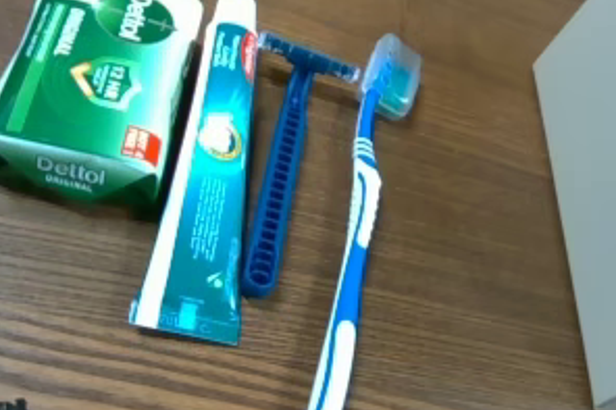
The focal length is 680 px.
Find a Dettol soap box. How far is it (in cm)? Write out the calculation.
Pixel: (73, 125)
Edge pixels: (9, 63), (175, 110)
Size in pixels = √((175 − 9)² + (110 − 63)²) = 173 px
Physical size ≈ 5.2 cm
Depth = focal length × physical size / size in pixels = 680 × 5.2 / 173 = 20.4 cm
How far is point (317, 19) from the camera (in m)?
0.317
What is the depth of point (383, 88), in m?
0.294
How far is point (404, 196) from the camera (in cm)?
27.9
